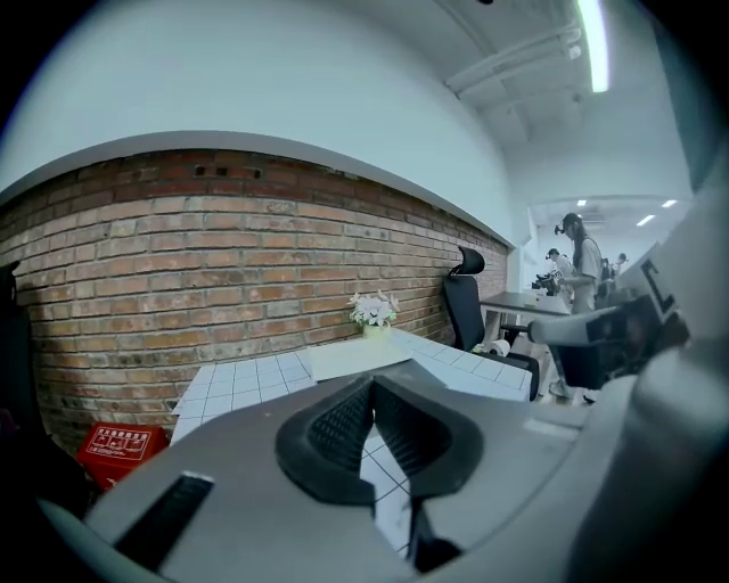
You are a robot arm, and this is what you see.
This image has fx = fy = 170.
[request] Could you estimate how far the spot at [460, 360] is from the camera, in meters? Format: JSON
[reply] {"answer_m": 0.495}
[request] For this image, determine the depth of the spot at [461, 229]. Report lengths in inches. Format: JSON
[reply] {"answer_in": 47.5}
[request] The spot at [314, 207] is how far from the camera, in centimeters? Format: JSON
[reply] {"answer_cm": 59.0}
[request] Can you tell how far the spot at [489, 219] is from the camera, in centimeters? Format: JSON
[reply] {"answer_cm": 123.9}
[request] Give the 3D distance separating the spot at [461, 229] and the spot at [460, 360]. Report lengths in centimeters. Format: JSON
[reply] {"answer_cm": 109.2}
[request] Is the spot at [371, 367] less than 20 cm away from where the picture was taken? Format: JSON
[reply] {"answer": false}
